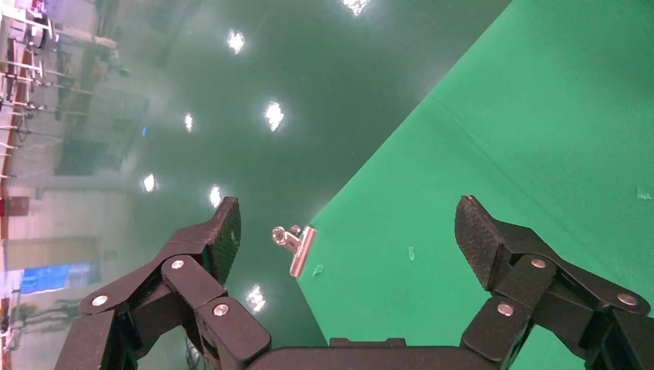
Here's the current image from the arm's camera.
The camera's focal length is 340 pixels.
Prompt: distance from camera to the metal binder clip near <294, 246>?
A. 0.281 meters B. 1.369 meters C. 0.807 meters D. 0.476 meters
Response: D

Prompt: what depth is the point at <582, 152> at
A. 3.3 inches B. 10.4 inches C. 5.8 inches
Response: B

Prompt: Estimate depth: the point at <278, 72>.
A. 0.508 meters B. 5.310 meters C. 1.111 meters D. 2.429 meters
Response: A

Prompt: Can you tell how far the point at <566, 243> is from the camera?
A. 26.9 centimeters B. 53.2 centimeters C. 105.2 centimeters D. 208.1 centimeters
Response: A

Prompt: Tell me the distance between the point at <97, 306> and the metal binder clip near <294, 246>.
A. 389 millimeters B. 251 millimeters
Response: A

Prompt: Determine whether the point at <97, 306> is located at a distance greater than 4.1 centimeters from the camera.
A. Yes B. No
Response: A

